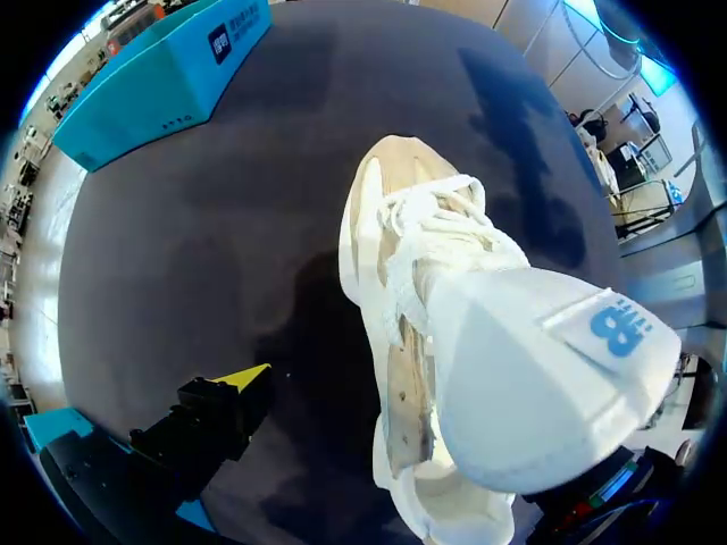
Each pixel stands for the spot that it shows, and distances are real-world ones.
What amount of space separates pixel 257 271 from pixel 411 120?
0.222 metres

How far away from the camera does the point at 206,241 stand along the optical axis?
7.05 inches

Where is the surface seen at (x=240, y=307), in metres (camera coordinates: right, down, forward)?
(-0.096, 0.023, 0.173)

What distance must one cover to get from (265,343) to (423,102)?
1.013 feet

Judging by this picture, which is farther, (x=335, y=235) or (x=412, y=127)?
(x=412, y=127)

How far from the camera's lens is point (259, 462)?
14.9cm

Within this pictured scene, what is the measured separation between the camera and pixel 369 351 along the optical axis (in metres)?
0.176

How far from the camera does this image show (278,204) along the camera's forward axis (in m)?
0.190

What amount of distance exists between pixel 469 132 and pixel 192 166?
1.038 ft

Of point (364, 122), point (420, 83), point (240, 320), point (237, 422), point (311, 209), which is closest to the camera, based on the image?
point (237, 422)

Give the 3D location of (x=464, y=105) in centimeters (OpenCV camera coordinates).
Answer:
(13.6, -23.0, 23.6)

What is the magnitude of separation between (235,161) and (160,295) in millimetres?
149

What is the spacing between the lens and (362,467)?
6.19 inches

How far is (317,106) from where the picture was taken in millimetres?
214

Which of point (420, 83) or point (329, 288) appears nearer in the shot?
point (329, 288)

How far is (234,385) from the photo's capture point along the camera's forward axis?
7.0 centimetres

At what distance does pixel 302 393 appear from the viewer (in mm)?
166
